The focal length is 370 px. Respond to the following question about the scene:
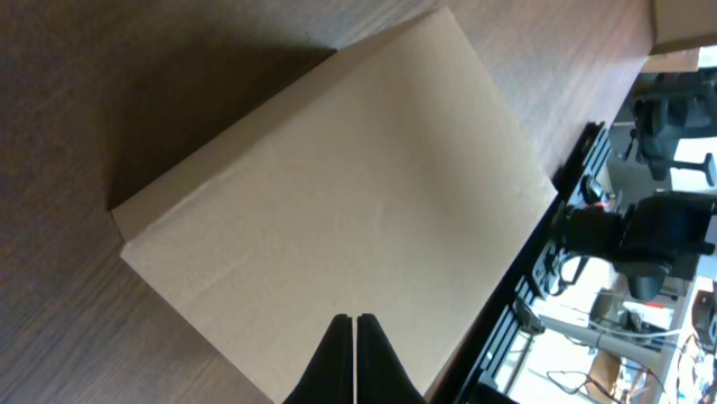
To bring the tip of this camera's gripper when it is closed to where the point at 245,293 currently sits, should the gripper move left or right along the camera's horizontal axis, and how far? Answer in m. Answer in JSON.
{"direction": "left", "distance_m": 0.044}

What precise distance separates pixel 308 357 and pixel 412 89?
13.8 cm

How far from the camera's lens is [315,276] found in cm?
16.1

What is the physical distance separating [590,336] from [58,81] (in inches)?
69.01

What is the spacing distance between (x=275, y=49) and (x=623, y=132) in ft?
7.695

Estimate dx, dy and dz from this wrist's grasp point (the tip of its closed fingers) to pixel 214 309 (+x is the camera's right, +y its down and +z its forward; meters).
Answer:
(-0.054, 0.006, 0.042)

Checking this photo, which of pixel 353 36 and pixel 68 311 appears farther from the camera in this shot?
pixel 353 36

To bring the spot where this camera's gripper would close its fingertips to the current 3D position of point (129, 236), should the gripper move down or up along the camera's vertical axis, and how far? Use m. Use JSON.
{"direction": "up", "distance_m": 0.022}

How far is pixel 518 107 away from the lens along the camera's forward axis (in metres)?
0.438

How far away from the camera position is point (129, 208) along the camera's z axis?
17.7 centimetres

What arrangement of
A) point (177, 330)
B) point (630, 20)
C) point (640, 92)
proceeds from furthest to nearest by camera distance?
point (640, 92) → point (630, 20) → point (177, 330)

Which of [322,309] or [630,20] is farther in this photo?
[630,20]

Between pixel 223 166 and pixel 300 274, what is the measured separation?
0.055 metres

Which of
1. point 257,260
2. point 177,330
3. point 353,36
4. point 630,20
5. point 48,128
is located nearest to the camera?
point 257,260

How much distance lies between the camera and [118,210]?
0.191 metres

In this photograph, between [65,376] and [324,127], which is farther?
[65,376]

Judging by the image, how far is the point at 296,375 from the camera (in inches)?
6.26

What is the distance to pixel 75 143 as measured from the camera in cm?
18.5

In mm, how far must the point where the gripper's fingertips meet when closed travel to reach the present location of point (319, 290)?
69

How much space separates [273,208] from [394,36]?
0.108 meters

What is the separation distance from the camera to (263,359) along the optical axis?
15.0cm

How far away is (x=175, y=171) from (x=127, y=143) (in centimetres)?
3.2

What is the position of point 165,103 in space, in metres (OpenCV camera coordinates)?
(-0.112, -0.057, 0.209)

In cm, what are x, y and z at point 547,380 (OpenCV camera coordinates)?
(105.2, 99.5, 201.7)

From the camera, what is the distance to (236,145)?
0.520ft

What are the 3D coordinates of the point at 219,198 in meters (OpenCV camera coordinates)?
(-0.052, -0.002, 0.135)

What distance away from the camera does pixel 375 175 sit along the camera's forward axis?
0.175 meters
